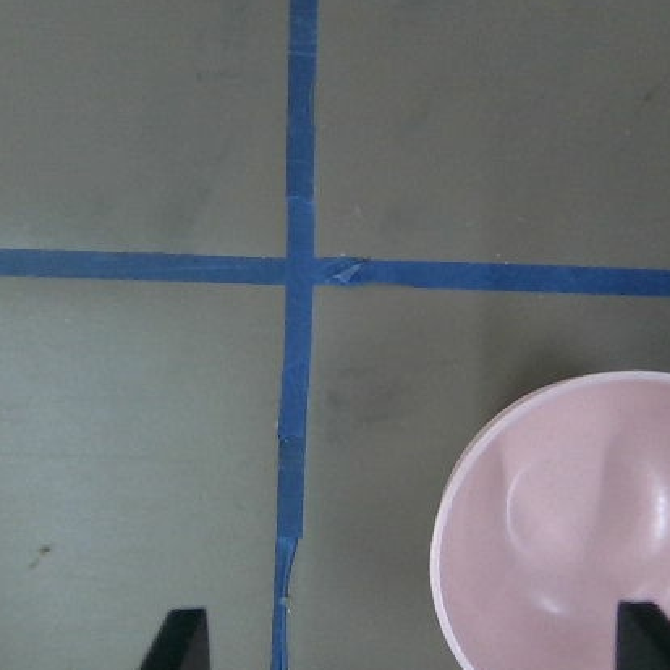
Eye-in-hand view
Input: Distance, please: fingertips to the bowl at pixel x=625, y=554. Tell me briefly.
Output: approx 15.4 centimetres
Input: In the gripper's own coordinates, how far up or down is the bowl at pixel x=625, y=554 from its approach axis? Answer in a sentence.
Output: Move 2.8 centimetres down.
